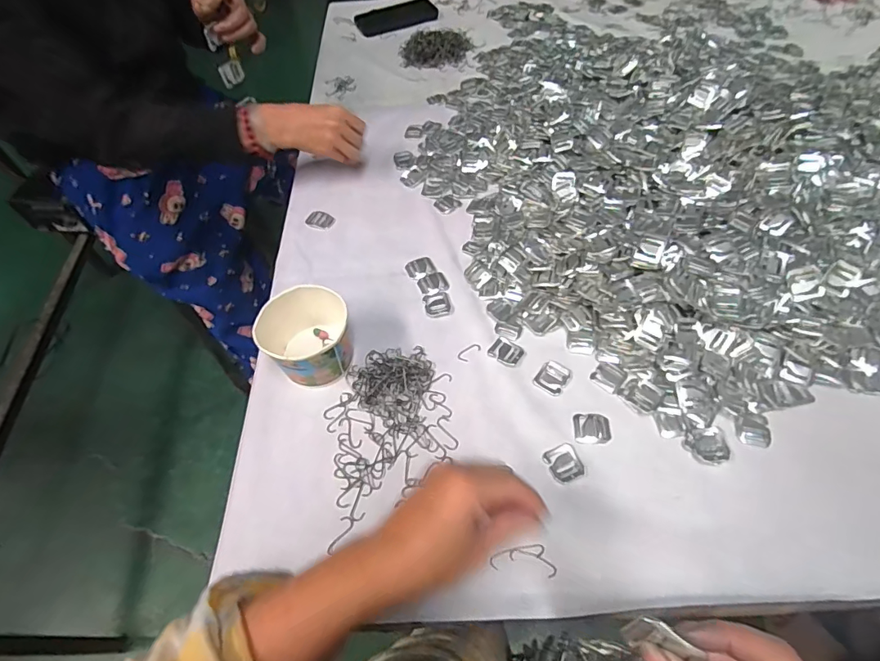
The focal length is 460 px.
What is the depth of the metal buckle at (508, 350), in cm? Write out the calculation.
Edges: (492, 344), (520, 360)
Real span ≈ 3.7 cm
Span in pixels = sqrt((520 - 492)^2 + (360 - 344)^2) = 32 px
Distance from the camera = focal length * real span / span in pixels = 460 * 3.7 / 32 = 53.2 cm
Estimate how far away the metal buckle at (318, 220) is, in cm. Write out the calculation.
Edges: (307, 216), (333, 224)
Real span ≈ 3.9 cm
Span in pixels = sqrt((333 - 307)^2 + (224 - 216)^2) = 27 px
Distance from the camera = focal length * real span / span in pixels = 460 * 3.9 / 27 = 66.4 cm
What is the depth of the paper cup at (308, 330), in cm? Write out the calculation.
Edges: (303, 284), (304, 386)
Real span ≈ 11.0 cm
Span in pixels = sqrt((304 - 303)^2 + (386 - 284)^2) = 102 px
Distance from the camera = focal length * real span / span in pixels = 460 * 11.0 / 102 = 49.6 cm
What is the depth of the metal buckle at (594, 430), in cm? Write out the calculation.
Edges: (573, 428), (610, 428)
Real span ≈ 3.8 cm
Span in pixels = 610 - 573 = 37 px
Distance from the camera = focal length * real span / span in pixels = 460 * 3.8 / 37 = 47.2 cm
